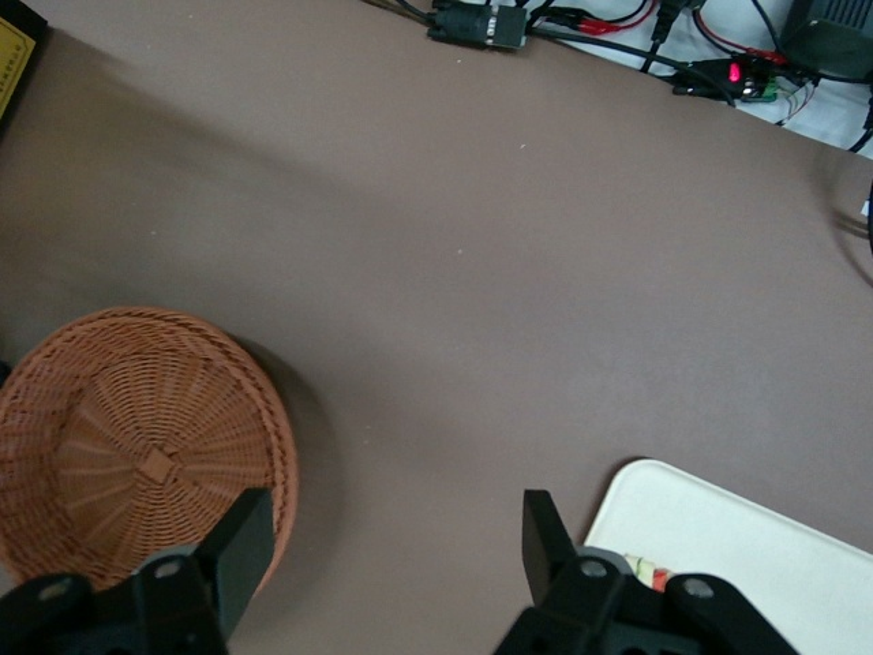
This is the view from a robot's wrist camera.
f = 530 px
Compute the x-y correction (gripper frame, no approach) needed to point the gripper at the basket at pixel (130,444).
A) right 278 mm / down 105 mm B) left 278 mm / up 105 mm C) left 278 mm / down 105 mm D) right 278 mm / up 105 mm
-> C
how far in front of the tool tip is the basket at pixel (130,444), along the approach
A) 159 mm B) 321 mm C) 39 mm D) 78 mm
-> B
